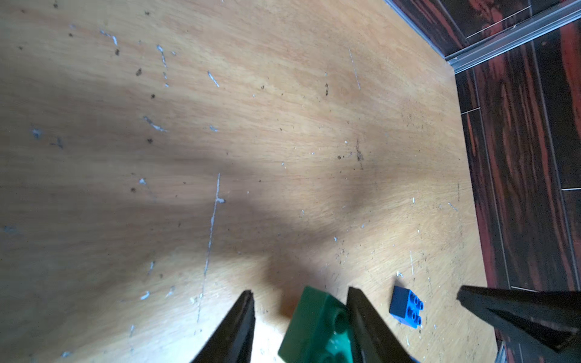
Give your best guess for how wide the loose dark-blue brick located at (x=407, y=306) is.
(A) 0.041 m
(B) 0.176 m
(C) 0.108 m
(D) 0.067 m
(A)
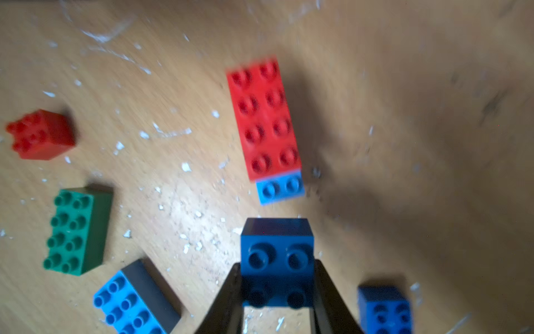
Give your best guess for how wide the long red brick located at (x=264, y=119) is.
0.031 m
